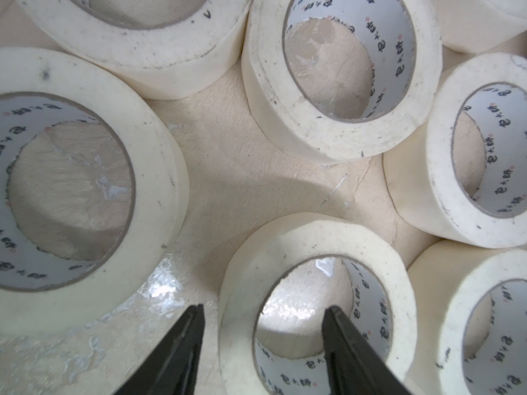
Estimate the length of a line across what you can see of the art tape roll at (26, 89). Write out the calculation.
Actual span ≈ 11.1 cm
Opposite edges: (73, 57), (73, 327)
Apparent span = 327 − 57 = 270 px
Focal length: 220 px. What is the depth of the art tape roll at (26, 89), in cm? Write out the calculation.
Distance = focal length × actual span / apparent span = 220 × 11.1 / 270 = 9.0 cm
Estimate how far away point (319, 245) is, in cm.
11.1
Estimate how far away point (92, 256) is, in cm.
12.9
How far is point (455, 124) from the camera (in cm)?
13.6
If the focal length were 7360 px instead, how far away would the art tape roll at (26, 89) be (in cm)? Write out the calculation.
Distance = focal length × actual span / apparent span = 7360 × 11.1 / 270 = 302.6 cm
